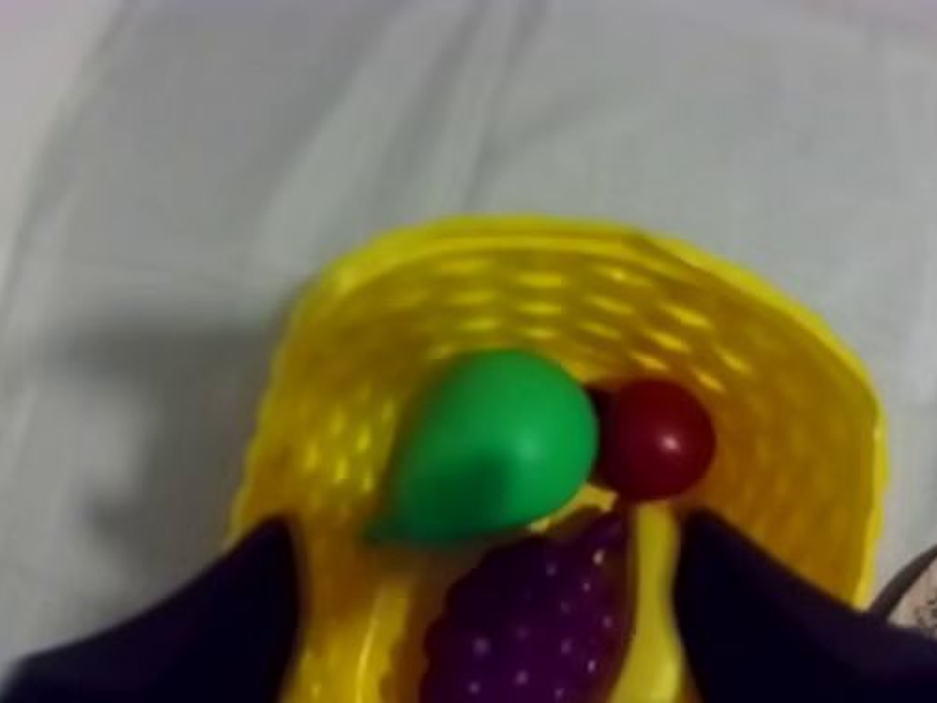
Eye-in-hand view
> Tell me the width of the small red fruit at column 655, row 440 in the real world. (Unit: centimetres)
approximately 4.8 centimetres
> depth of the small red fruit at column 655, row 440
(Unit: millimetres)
approximately 276 millimetres
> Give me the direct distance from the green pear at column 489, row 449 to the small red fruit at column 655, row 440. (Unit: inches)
approximately 2.6 inches
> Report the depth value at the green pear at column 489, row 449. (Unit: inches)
approximately 10.4 inches
